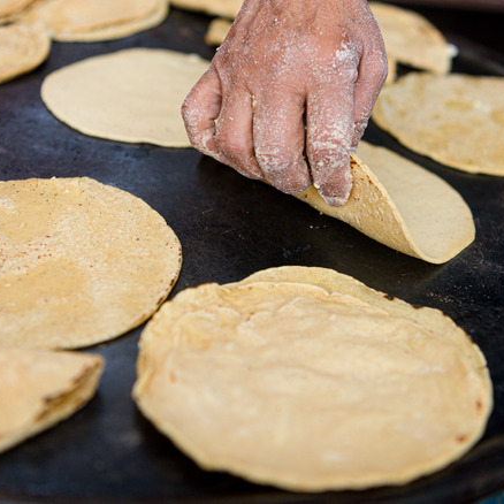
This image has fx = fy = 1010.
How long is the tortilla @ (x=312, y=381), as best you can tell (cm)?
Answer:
15.0 centimetres
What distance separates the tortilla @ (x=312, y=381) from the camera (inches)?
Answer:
16.9 inches
